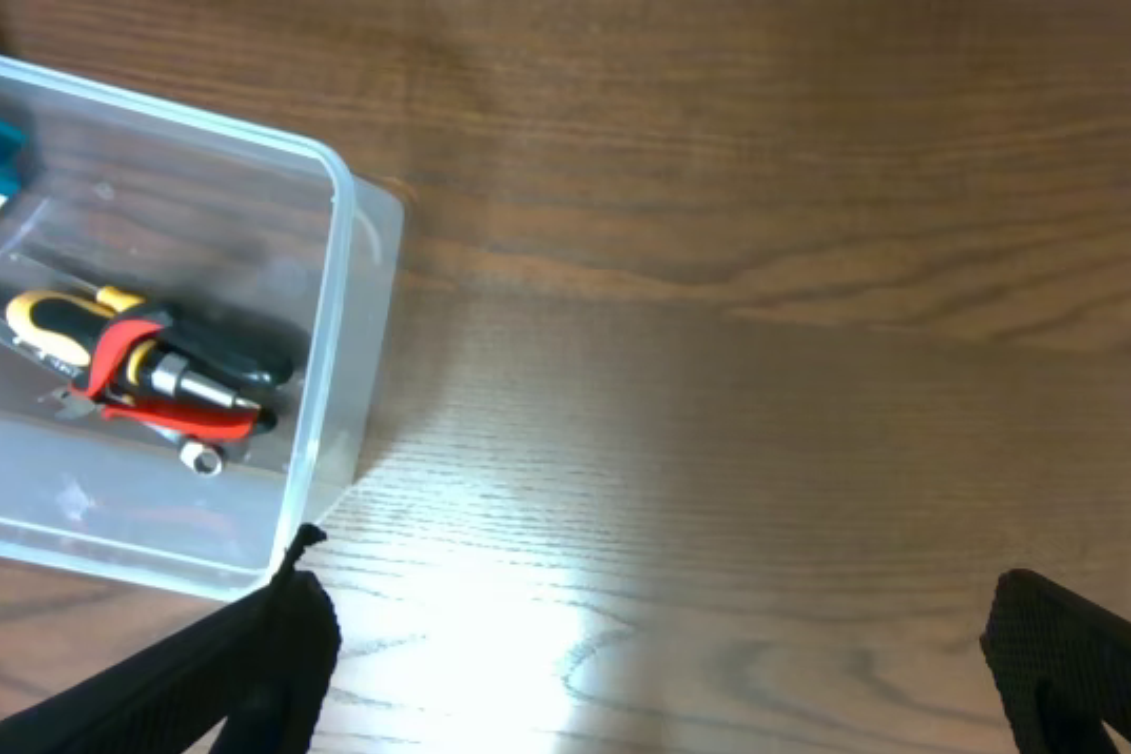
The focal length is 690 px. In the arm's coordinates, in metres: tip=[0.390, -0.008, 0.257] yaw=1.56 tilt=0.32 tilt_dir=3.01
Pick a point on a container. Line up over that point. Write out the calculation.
Container: at (186, 207)
Where the gripper would land: (637, 386)
Offset right in the image ≈ -0.229 m
Offset up in the image ≈ 0.093 m
Image right, in the arm's axes = (cos(yaw), sin(yaw)) = (cos(1.56), sin(1.56)) = (0.011, 1.000)
Image up, in the arm's axes = (-sin(yaw), cos(yaw)) = (-1.000, 0.011)
Move = offset right × image right + offset up × image up = -0.229 × (0.011, 1.000) + 0.093 × (-1.000, 0.011) = (-0.096, -0.228) m
New position = tip + move = (0.390, -0.008) + (-0.096, -0.228) = (0.294, -0.236) m
Length of the move = √((-0.096)² + (-0.228)²) = 0.247 m
Lined up to begin with (within 0.02 m)? 0.247 ≥ 0.02, so no
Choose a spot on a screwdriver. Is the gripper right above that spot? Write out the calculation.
Screwdriver: at (60, 323)
Where the gripper would land: (637, 386)
Offset right in the image ≈ -0.269 m
Offset up in the image ≈ 0.035 m
Image right, in the arm's axes = (cos(yaw), sin(yaw)) = (cos(1.56), sin(1.56)) = (0.011, 1.000)
Image up, in the arm's axes = (-sin(yaw), cos(yaw)) = (-1.000, 0.011)
Move = offset right × image right + offset up × image up = -0.269 × (0.011, 1.000) + 0.035 × (-1.000, 0.011) = (-0.038, -0.269) m
New position = tip + move = (0.390, -0.008) + (-0.038, -0.269) = (0.352, -0.277) m
Length of the move = √((-0.038)² + (-0.269)²) = 0.272 m
Lined up (within 0.02 m)? 0.272 ≥ 0.02, so no
